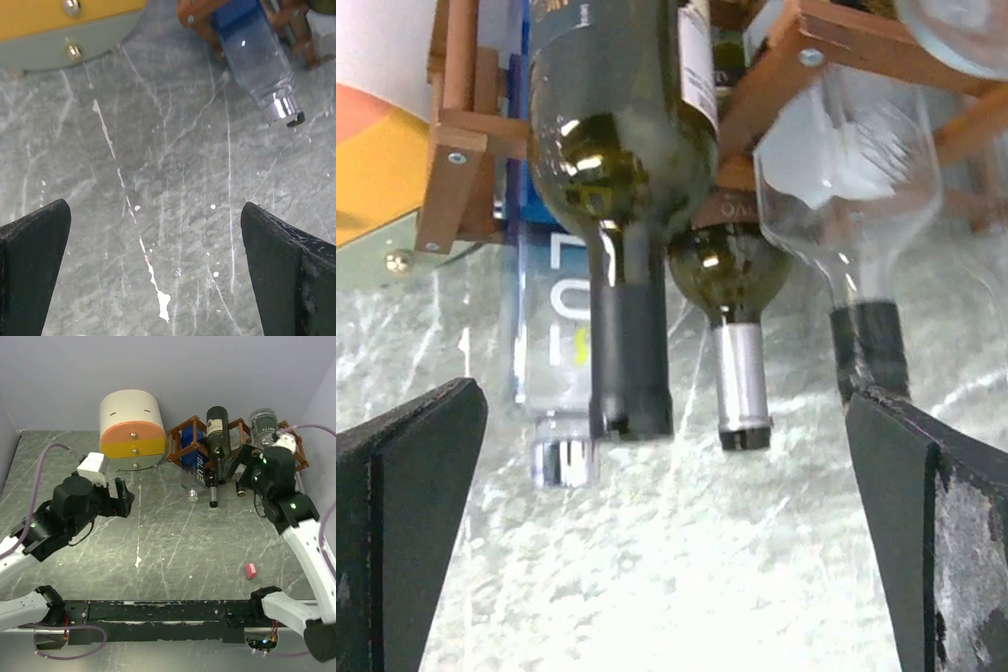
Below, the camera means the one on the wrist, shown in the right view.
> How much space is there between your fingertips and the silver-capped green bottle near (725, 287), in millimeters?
215
